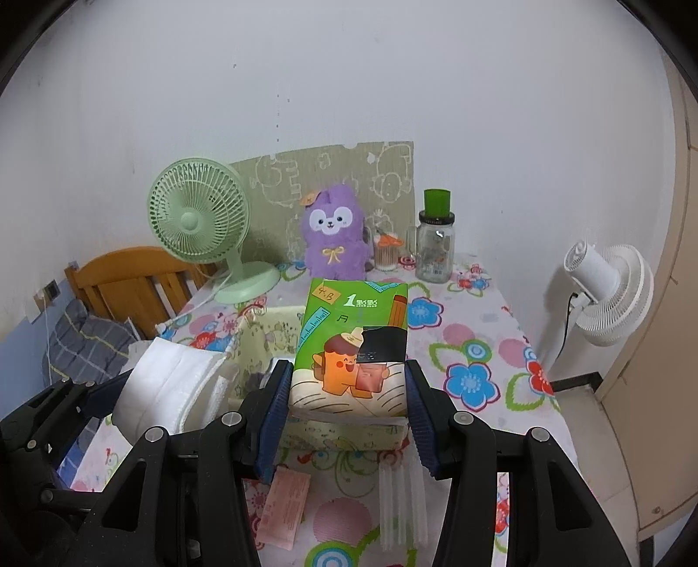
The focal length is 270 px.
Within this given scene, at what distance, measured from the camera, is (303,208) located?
61.1cm

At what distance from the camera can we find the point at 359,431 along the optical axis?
229 millimetres

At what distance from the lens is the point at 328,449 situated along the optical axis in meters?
0.258

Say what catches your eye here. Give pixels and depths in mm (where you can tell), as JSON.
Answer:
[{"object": "pink packet", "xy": [284, 506], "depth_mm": 204}, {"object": "white fan", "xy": [611, 292]}, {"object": "floral tablecloth", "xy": [471, 349], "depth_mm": 370}]

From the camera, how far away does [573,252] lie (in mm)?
484

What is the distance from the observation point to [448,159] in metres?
0.513

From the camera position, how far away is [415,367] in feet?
0.349

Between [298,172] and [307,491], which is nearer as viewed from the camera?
[307,491]

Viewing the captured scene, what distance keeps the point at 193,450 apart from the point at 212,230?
17.43 inches

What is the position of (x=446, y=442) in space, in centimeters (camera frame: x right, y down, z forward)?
(2.9, 4.2, 6.8)

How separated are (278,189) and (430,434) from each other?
62.6cm

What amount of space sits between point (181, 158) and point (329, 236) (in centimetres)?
46.8

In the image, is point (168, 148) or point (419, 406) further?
point (168, 148)

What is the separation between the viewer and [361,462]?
0.253 m

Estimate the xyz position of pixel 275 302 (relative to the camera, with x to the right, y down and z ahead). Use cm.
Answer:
(-14.6, 0.8, 53.6)

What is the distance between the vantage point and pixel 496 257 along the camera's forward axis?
625 mm

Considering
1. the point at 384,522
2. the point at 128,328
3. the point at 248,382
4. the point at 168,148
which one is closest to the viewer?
the point at 384,522

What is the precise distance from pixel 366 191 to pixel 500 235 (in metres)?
0.356
